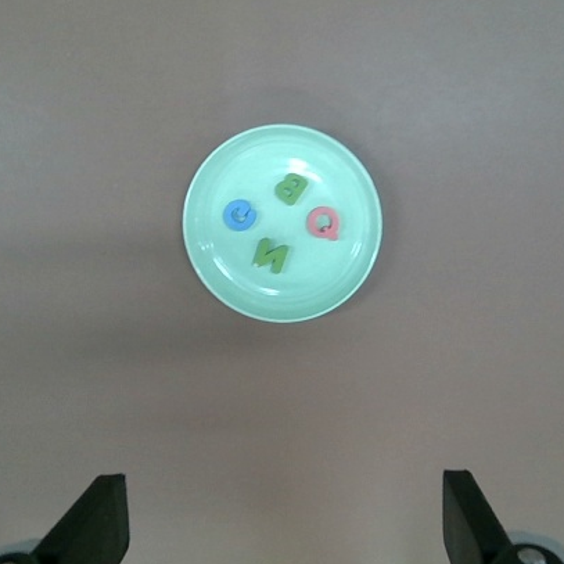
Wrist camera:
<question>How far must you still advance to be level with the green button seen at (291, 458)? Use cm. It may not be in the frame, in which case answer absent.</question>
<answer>absent</answer>
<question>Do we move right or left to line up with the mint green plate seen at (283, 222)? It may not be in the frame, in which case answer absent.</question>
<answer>Relative to my fingers, the mint green plate seen at (283, 222) is on my left.</answer>
